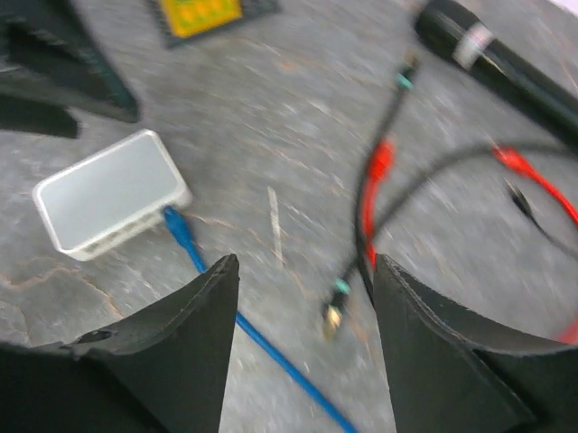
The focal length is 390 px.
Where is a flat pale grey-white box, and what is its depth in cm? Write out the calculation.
Pixel: (107, 192)
Edges: (47, 229), (174, 165)
Apparent size = sqrt((174 - 47)^2 + (229 - 165)^2) = 142 px
Real size: about 10.5 cm
Depth = focal length * real size / apparent size = 390 * 10.5 / 142 = 28.8 cm
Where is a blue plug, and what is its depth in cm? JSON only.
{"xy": [173, 220], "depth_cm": 30.3}
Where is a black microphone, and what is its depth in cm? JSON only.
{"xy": [516, 77], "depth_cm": 34.3}
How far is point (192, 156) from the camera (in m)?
0.342
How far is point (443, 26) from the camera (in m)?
0.359
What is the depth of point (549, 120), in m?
0.342
